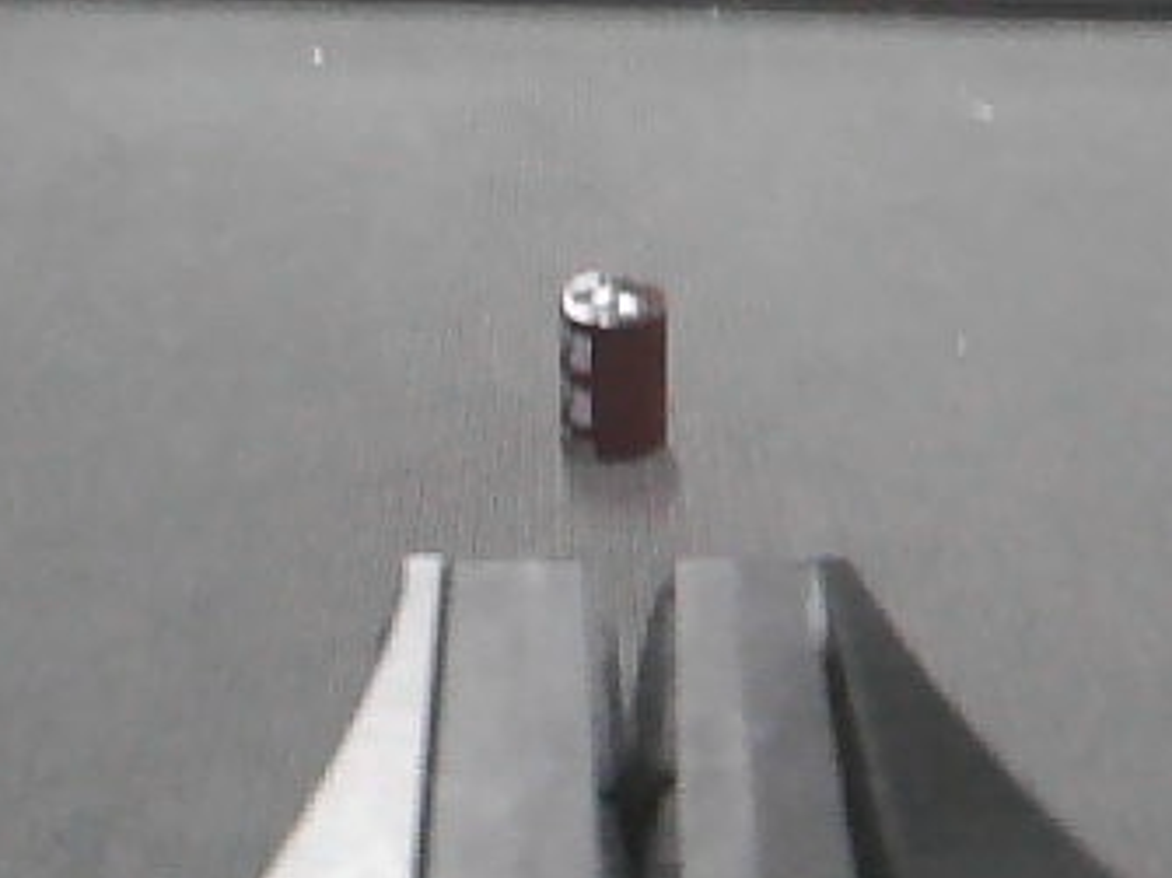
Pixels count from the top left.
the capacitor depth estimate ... 44.5cm
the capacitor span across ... 2.7cm
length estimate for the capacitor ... 4.8cm
